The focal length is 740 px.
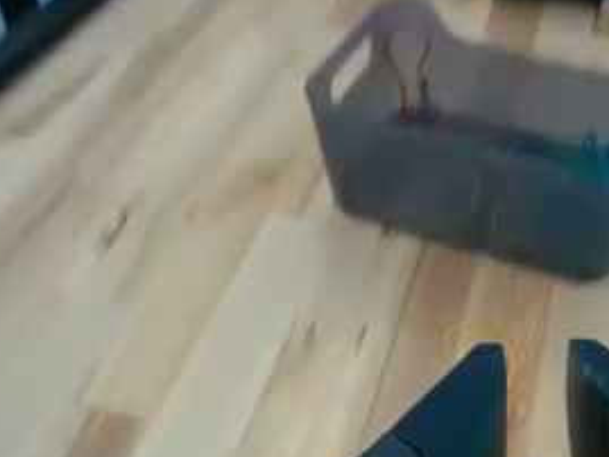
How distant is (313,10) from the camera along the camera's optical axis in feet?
2.100

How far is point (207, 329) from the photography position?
0.402 meters

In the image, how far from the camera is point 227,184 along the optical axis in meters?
0.485

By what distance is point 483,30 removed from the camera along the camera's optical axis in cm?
59.7

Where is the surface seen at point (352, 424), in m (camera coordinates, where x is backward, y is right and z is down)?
(-0.350, 0.023, 0.093)

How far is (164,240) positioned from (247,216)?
49 millimetres

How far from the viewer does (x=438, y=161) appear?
0.377m

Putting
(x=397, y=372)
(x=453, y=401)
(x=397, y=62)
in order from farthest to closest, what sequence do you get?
1. (x=397, y=62)
2. (x=397, y=372)
3. (x=453, y=401)

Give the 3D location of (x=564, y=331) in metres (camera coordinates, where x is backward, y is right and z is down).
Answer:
(-0.370, 0.137, 0.055)

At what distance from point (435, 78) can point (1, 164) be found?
285mm

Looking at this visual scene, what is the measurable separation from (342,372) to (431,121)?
0.212m

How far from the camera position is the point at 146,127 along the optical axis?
1.760ft

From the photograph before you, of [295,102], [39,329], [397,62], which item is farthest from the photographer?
[295,102]

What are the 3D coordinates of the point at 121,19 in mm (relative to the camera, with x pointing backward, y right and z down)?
(-649, -143, -170)

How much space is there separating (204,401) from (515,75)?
0.280m

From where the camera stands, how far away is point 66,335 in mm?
410

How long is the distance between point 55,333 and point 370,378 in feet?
0.540

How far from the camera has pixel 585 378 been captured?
0.086m

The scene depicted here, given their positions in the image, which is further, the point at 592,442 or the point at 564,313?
the point at 564,313

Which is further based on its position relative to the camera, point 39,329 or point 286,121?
point 286,121

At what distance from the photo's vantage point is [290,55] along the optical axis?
0.589m

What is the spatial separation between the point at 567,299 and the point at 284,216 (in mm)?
177

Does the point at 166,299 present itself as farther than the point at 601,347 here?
Yes
